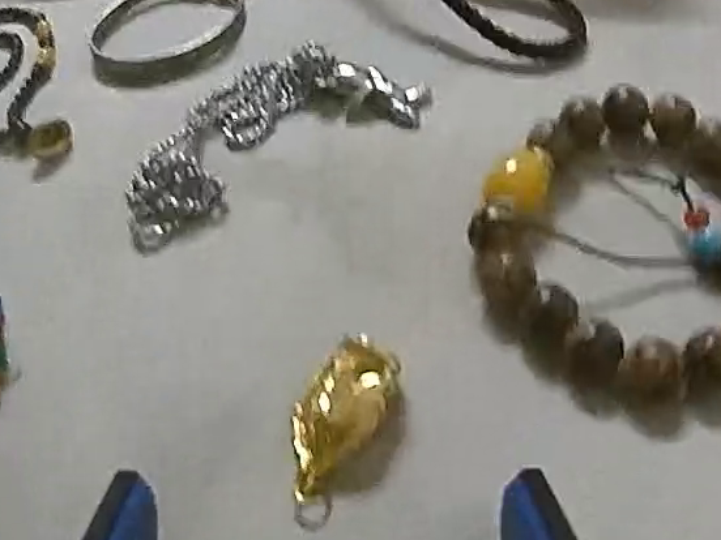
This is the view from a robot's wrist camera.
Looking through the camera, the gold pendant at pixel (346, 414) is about 5.5in away.
